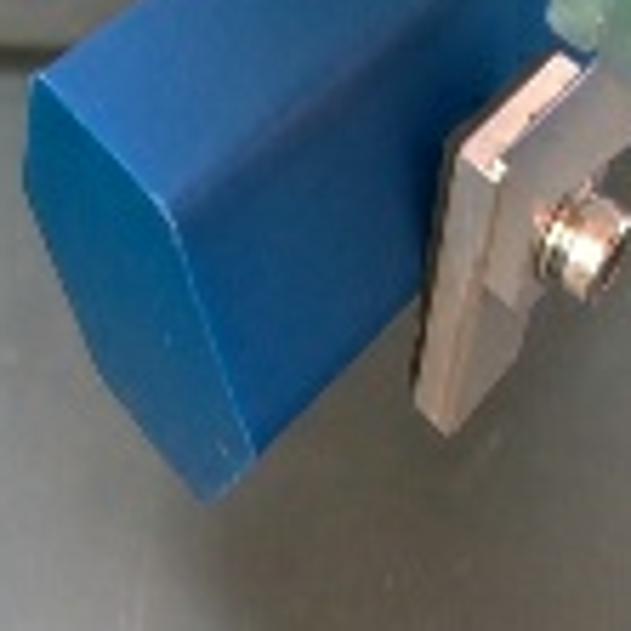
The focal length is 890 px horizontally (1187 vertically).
Operator: The point at x=218, y=105 is how far from the camera? I need it in millimetres.
Robot: 113 millimeters
Operator: Checking: how far is the point at x=355, y=213 from the point at x=8, y=93? I need it in millimetres.
Robot: 165 millimeters
Operator: Give me the depth of the point at x=468, y=99. I need it in millimetres.
Robot: 136 millimeters
Operator: From where this photo was taken, how far away is the point at x=8, y=93? I need it in millimetres.
Robot: 256 millimeters
Operator: Nearer to camera: the point at x=292, y=571, or the point at x=355, y=213?
Robot: the point at x=355, y=213
Operator: How far from the camera would you say the point at x=99, y=446 is? I need it in millimetres.
Robot: 198 millimeters
Operator: I want to know how far the point at x=59, y=576 is from the camera. I need it in millimetres.
Robot: 182 millimeters
